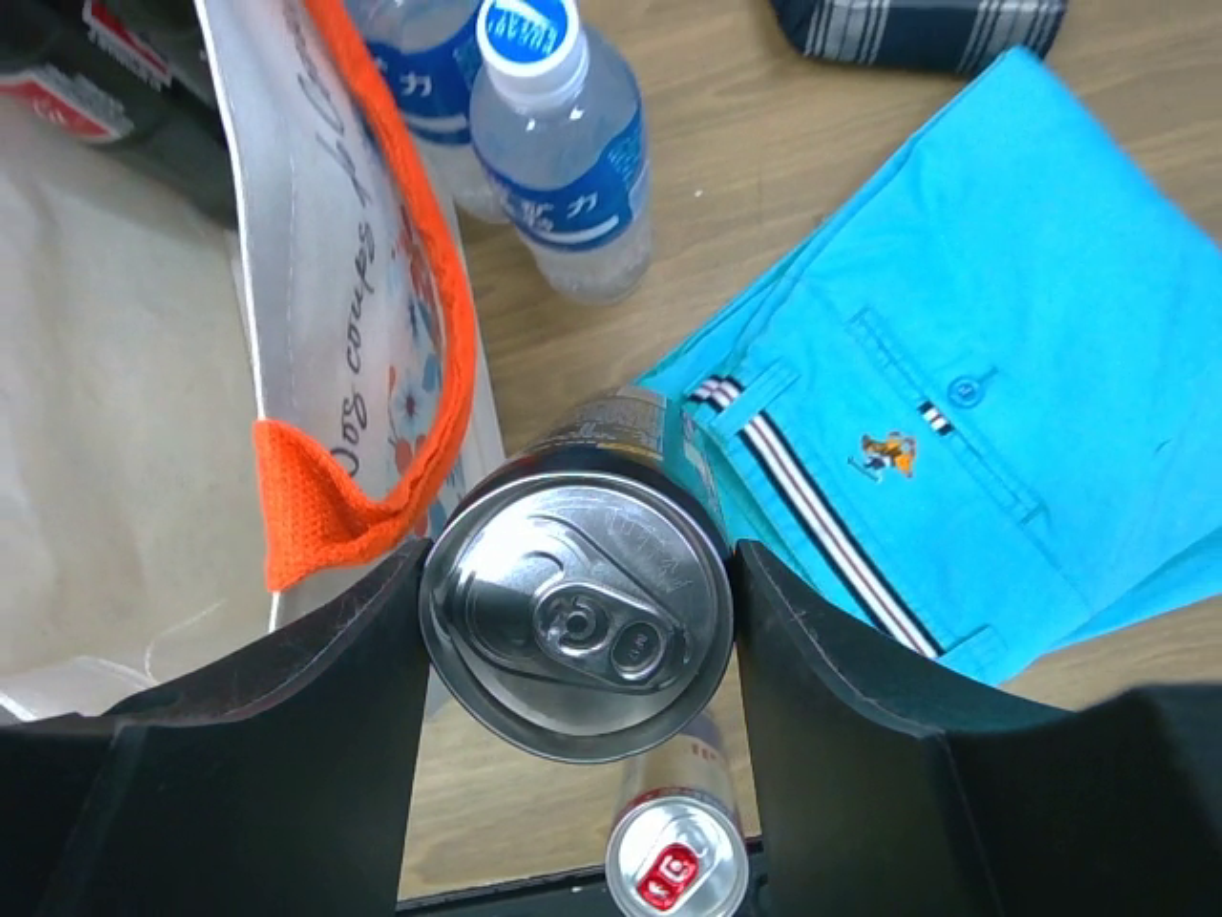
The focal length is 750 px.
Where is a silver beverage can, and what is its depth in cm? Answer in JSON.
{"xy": [579, 619], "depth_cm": 12.7}
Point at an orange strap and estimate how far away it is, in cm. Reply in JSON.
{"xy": [325, 524], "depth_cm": 16.4}
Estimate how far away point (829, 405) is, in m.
0.376
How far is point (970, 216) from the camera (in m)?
0.374
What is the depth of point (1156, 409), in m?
0.361
